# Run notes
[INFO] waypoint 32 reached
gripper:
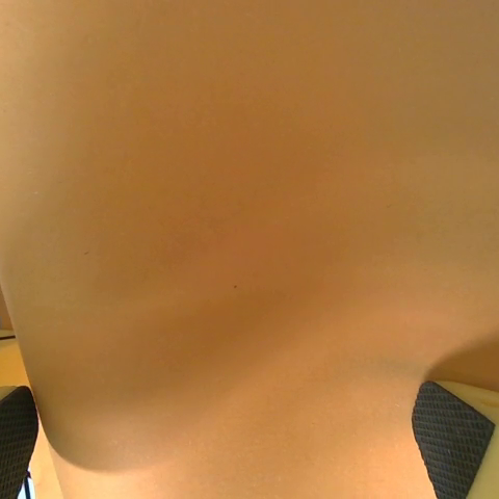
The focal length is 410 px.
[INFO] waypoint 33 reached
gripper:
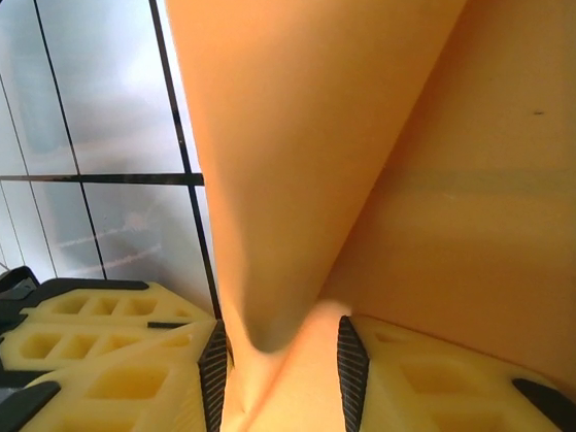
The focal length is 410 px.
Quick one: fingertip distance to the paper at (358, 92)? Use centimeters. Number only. 5.8
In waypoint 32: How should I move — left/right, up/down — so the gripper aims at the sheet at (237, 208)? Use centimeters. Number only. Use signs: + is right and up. [0.3, 4.1]
